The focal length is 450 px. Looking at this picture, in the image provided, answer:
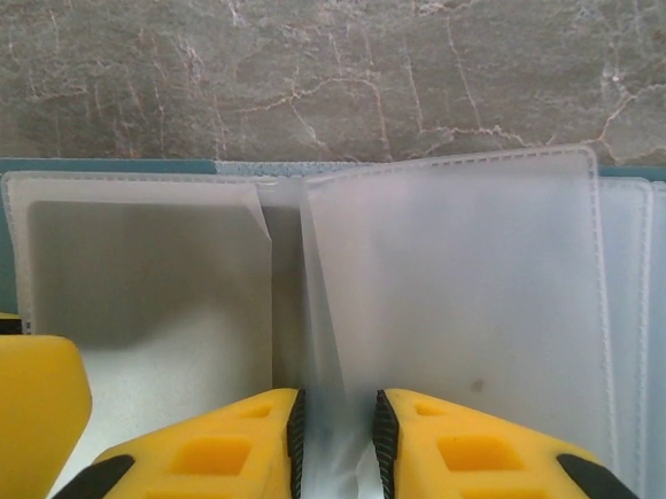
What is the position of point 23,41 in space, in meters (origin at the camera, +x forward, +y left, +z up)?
(0.097, 0.067, 0.045)

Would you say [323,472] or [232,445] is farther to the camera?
[323,472]

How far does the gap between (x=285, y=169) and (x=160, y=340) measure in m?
0.043

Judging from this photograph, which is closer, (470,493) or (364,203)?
(470,493)

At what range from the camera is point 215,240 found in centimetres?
8.7

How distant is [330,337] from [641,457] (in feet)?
0.205

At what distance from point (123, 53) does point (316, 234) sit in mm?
57

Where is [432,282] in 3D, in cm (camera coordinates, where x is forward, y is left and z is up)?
(8.2, -1.8, -0.6)

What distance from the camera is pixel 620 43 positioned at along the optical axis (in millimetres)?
79

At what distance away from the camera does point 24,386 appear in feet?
0.210

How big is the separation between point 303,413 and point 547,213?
0.197 ft

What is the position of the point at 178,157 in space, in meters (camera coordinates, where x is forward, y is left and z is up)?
(0.095, 0.033, 0.020)

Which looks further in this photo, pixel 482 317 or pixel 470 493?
pixel 482 317

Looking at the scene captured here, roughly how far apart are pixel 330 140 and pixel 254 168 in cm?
1.7

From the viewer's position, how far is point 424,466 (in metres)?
0.061

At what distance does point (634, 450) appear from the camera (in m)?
0.083

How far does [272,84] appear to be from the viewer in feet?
0.296

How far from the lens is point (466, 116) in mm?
85

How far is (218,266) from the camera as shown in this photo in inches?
3.45

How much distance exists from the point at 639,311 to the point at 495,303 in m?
0.026

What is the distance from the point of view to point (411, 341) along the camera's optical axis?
0.085 metres
